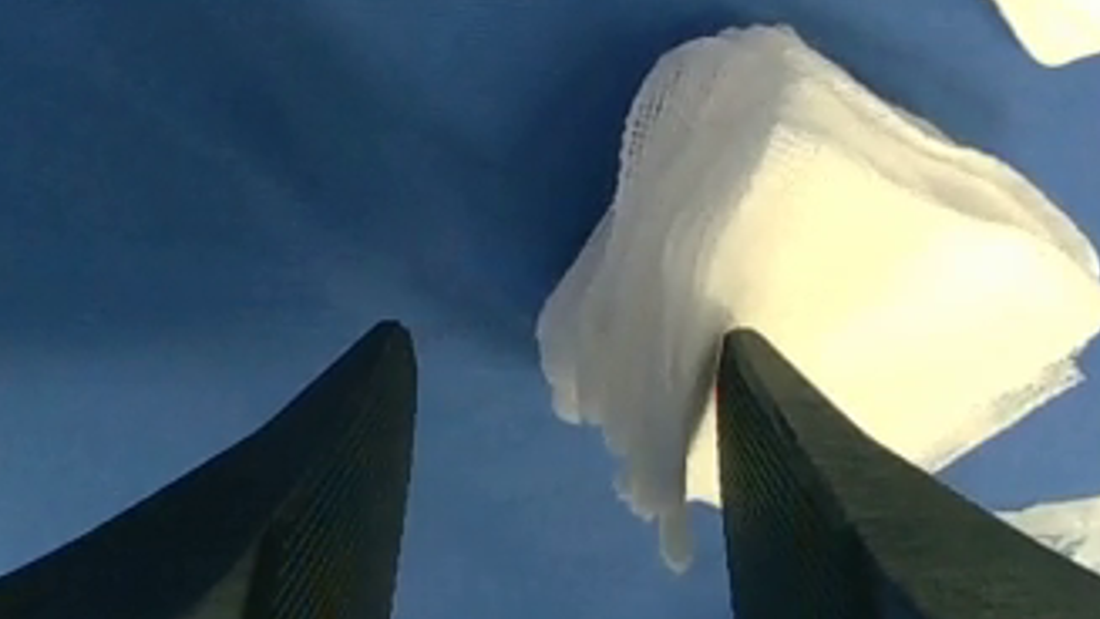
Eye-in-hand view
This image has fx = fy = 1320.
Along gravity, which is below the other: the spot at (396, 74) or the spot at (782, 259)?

the spot at (396, 74)

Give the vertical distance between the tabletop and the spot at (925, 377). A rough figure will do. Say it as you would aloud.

three centimetres

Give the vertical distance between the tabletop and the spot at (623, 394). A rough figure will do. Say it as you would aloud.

two centimetres

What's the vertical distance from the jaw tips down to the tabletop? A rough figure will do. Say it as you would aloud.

two centimetres

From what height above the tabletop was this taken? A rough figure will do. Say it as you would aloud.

twelve centimetres

